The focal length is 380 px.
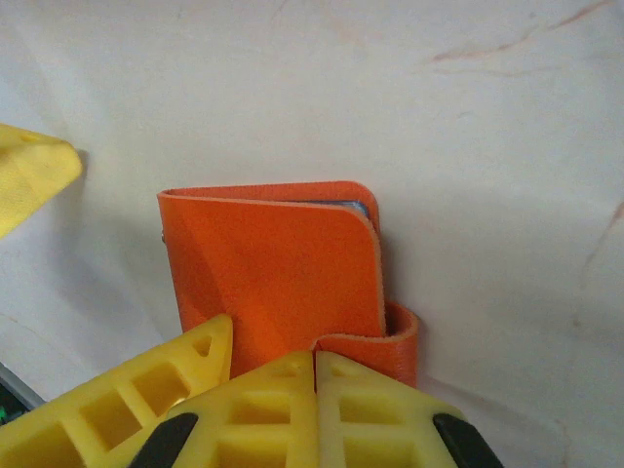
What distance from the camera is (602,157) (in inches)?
2.63

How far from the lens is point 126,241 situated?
153 mm

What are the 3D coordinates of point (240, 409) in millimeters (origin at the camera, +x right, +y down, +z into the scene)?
(-13, 33, 71)

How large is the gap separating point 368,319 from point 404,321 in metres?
0.012

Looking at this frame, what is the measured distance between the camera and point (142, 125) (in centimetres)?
12.9

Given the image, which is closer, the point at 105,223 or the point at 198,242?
the point at 198,242

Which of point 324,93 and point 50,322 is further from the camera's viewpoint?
point 50,322

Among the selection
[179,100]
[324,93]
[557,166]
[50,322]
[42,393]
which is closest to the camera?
[557,166]

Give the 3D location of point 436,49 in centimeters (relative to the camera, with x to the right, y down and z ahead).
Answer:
(2.5, -3.7, 7.6)

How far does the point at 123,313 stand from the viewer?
0.170 meters

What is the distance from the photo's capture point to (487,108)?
7.4 centimetres

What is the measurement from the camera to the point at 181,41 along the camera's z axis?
11.1 centimetres

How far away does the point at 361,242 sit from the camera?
80 mm

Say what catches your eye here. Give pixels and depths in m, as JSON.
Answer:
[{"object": "cover", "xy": [283, 263], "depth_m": 0.094}]

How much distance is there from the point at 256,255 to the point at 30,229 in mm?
165

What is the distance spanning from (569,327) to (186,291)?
0.330 feet

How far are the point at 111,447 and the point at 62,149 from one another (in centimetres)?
11.3

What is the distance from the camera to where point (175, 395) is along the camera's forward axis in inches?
3.56
